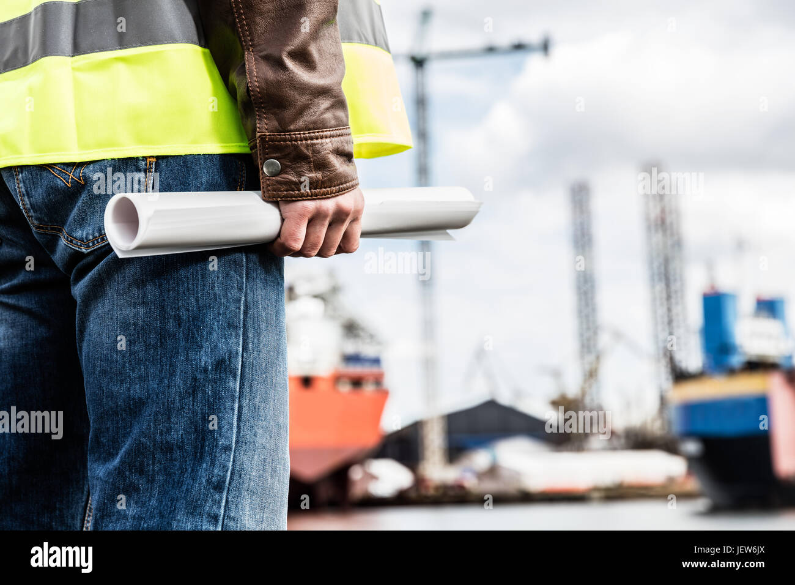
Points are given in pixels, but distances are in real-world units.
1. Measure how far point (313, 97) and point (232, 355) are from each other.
0.3 metres
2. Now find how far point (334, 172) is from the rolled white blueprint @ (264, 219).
0.1 metres
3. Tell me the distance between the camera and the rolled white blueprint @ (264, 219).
1.3 metres
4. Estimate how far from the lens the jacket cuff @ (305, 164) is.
1.3 metres
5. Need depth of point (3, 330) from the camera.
1.4 metres
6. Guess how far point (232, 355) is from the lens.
1.3 metres
